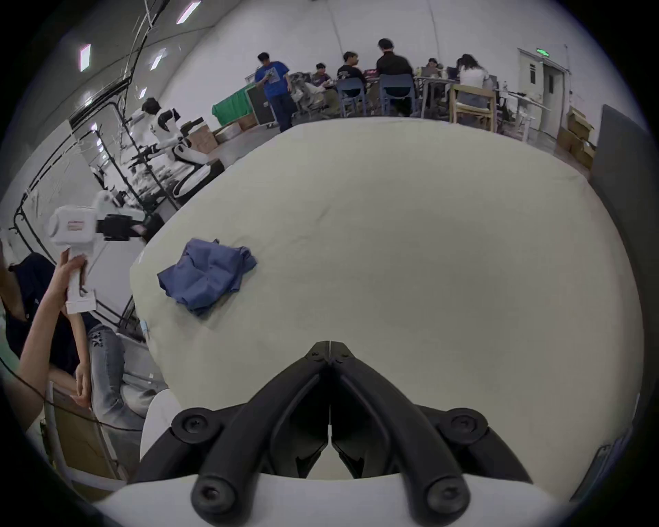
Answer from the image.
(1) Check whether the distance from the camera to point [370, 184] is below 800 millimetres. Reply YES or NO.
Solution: YES
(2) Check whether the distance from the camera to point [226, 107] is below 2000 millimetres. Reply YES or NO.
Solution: NO
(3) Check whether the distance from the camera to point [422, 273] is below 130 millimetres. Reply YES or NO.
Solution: NO
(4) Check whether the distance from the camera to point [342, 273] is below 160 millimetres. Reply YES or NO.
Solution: NO
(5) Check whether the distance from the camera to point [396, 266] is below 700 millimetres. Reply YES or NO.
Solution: YES
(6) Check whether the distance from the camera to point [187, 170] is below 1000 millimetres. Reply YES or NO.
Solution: NO
